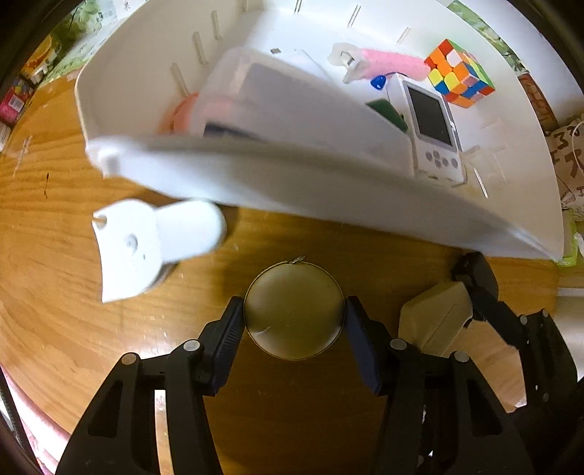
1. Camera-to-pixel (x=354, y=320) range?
That's 98 millimetres.
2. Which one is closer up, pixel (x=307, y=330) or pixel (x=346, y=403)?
Should be pixel (x=307, y=330).
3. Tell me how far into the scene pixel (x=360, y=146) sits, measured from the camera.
That's 66 millimetres.
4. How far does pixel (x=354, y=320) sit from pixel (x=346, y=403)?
Best guess: 86 millimetres.
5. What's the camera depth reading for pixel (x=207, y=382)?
Roughly 61 millimetres from the viewpoint.
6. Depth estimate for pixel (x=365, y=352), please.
It's about 78 millimetres away.
